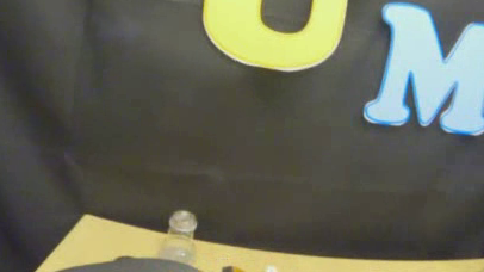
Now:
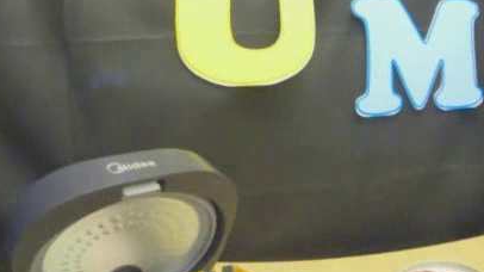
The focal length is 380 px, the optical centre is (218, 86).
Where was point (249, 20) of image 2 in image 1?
[280, 3]
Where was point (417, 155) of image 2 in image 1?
[410, 171]
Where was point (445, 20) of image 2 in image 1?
[468, 45]
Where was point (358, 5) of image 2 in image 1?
[389, 11]
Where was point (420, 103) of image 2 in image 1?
[425, 120]
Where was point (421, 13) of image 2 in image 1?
[448, 33]
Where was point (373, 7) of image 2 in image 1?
[404, 17]
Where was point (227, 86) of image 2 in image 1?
[243, 63]
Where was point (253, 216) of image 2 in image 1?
[236, 201]
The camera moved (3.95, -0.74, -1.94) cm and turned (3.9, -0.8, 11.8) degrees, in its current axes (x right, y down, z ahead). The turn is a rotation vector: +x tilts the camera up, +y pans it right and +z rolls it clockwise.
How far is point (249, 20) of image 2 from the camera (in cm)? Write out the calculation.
Same point in image 1: (280, 3)
Lens distortion: too large to triangulate
Depth by eye: about 85.3 cm
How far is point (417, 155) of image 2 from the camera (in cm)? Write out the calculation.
Same point in image 1: (410, 171)
Lens distortion: too large to triangulate
Depth by eye: about 87.1 cm
